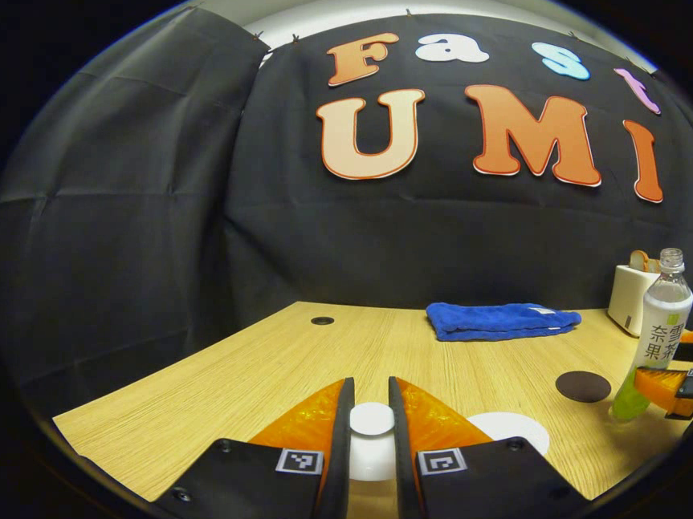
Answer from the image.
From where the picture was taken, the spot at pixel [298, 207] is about 76 cm away.
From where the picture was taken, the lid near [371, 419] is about 10 cm away.
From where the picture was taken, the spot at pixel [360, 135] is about 66 cm away.
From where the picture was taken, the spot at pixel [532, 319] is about 43 cm away.
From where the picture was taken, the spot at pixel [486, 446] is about 6 cm away.
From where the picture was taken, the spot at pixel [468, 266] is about 60 cm away.
